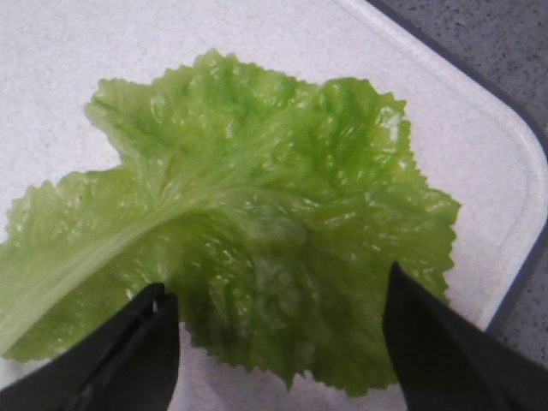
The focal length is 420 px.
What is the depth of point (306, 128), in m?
0.148
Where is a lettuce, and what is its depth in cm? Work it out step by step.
Pixel: (267, 193)
Edges: (25, 195), (452, 240)
Span in pixels = sqrt((452 - 25)^2 + (240 - 195)^2) = 429 px
True span ≈ 14.0 cm
Depth = focal length * true span / span in pixels = 420 * 14.0 / 429 = 13.7 cm
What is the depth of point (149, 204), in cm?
13.5
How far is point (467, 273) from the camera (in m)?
0.165
